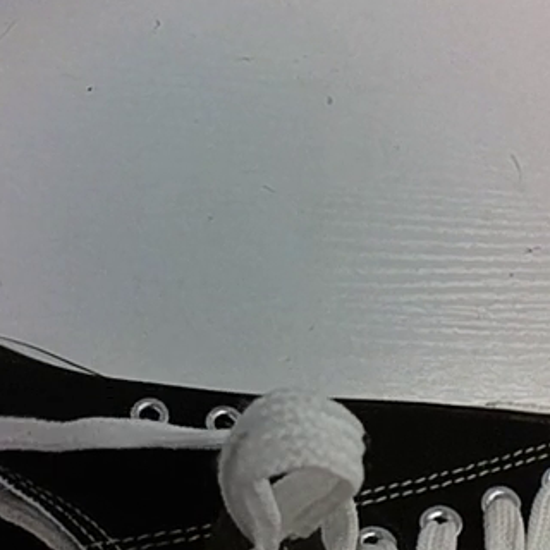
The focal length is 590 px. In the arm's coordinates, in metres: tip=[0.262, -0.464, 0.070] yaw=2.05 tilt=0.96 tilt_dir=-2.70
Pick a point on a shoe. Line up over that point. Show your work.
Shoe: pixel (497, 526)
Going straight down, the gripper lands at: (263, 517)
Offset right in the image ~ 0.049 m
Offset up in the image ~ -0.005 m
Image right, in the arm's axes = (cos(yaw), sin(yaw)) = (cos(2.05), sin(2.05)) = (-0.461, 0.887)
Image up, in the arm's axes = (-sin(yaw), cos(yaw)) = (-0.887, -0.461)
Move = offset right * image right + offset up * image up = 0.049 * (-0.461, 0.887) + (-0.005) * (-0.887, -0.461) = (-0.018, 0.046) m
Target = tip + move = (0.262, -0.464) + (-0.018, 0.046) = (0.244, -0.418) m
Distance to move = sqrt((-0.018)**2 + 0.046**2) = 0.049 m
Lined up already (within 0.02 m)? 0.049 >= 0.02, so no
